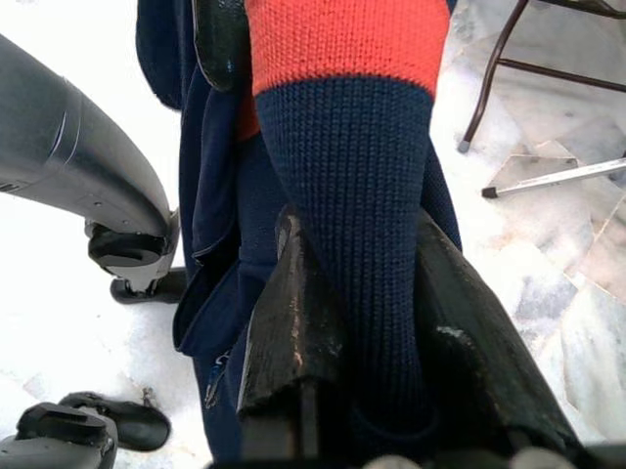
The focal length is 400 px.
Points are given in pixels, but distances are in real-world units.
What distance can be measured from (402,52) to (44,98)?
270 millimetres

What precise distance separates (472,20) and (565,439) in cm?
126.9

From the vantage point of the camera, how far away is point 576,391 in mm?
831

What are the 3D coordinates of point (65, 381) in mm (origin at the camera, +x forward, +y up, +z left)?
(653, -252, 408)

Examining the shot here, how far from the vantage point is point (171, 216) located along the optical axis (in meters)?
0.455

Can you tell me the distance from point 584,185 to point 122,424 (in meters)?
1.152

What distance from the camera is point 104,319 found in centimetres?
69.5

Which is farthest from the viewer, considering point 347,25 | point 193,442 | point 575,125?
point 575,125

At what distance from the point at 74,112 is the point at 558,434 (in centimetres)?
31.4

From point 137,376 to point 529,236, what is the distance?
0.886 m

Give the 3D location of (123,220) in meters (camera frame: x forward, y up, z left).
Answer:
(0.371, 0.009, 0.176)

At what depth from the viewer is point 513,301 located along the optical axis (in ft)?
2.849

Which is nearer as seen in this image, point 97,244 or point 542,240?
point 97,244

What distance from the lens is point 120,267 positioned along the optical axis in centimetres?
43.7

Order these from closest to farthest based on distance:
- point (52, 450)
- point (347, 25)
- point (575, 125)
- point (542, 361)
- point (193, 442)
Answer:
point (347, 25) < point (52, 450) < point (193, 442) < point (542, 361) < point (575, 125)

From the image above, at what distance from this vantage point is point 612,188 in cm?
101.8

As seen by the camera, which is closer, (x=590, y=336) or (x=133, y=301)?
(x=133, y=301)

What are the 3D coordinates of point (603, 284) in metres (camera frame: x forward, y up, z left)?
(0.923, -0.129, -0.691)

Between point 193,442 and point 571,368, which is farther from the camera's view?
point 571,368

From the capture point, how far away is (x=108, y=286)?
713mm

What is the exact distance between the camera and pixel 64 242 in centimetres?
72.1

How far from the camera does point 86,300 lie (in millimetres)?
699

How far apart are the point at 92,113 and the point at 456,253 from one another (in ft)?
1.011
